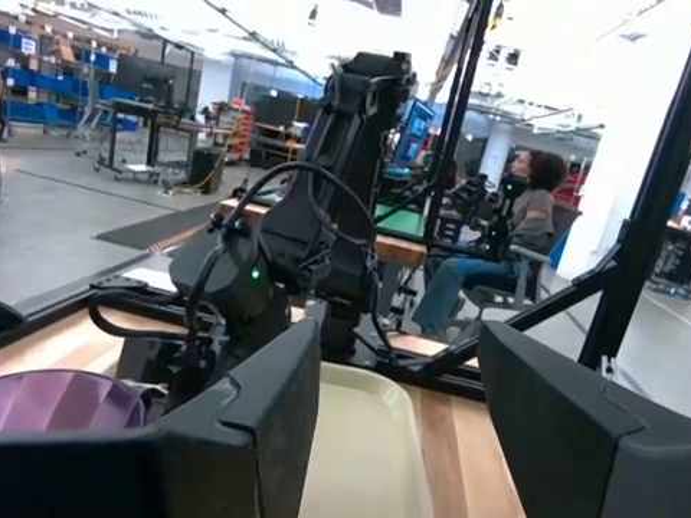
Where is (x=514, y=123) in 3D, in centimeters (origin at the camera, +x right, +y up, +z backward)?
(187.7, 150.6, -506.9)

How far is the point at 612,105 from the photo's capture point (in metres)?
4.60

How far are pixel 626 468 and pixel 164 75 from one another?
6.15 metres

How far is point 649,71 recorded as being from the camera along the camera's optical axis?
4.28 metres

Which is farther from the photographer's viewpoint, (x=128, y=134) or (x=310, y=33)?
(x=128, y=134)

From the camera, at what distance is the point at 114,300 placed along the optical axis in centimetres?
71.0

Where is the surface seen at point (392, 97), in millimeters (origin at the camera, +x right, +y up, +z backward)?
(53, 182, -523)

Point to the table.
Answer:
(399, 249)

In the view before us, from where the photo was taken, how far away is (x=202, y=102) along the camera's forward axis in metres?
5.69

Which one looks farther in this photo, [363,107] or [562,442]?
[363,107]

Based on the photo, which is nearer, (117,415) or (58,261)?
(117,415)

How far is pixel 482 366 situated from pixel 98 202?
16.272 ft

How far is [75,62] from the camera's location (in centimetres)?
533.3

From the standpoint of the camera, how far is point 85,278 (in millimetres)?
2835

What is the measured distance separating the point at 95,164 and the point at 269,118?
86.58 inches

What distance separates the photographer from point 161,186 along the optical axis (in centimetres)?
548.6

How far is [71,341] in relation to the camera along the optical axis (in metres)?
0.60

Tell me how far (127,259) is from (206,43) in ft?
11.03
